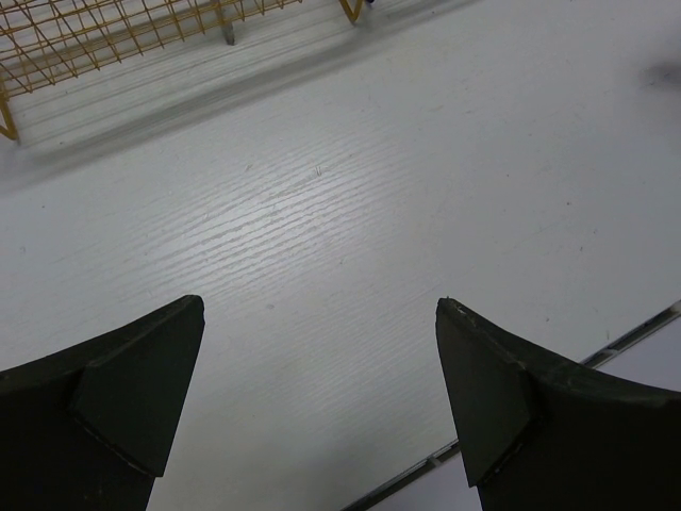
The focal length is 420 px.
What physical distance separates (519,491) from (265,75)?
0.295 metres

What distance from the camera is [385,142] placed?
302 mm

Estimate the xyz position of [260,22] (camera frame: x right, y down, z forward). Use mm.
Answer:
(-53, -175, 307)

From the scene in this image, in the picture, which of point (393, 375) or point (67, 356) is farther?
point (393, 375)

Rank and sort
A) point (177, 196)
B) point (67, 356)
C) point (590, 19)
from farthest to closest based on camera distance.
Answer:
1. point (590, 19)
2. point (177, 196)
3. point (67, 356)

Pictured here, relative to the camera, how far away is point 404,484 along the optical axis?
0.265 metres

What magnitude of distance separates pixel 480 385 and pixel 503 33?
1.060ft

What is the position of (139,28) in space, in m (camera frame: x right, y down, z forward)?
(-0.137, -0.165, 0.295)

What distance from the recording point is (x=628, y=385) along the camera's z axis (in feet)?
0.237

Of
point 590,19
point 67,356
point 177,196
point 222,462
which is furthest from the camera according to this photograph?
point 590,19

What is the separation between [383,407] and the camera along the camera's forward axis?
0.272 metres

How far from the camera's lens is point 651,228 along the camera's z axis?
314mm

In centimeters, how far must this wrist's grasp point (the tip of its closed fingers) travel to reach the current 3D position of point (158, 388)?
5.9

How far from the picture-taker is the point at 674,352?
11.75 inches

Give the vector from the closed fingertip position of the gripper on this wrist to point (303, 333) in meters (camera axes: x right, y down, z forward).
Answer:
(-0.013, 0.032, 0.125)

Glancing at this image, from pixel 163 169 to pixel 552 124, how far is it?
0.290 m

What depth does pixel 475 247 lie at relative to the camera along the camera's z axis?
29.6 cm

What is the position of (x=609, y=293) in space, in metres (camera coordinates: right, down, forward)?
(0.202, 0.025, 0.302)

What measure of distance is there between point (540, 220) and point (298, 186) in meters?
0.178

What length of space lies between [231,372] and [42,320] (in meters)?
0.122

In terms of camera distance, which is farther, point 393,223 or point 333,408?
point 393,223

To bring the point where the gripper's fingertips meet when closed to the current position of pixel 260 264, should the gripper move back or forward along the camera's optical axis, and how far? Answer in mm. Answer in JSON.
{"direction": "forward", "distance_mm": 129}

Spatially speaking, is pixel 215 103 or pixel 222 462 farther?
pixel 215 103

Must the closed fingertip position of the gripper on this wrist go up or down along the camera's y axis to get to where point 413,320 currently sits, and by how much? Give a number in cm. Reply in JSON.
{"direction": "down", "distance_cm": 2.5}

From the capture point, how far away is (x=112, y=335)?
0.103m

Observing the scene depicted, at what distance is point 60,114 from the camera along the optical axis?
0.280 m

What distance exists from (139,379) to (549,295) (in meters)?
0.281
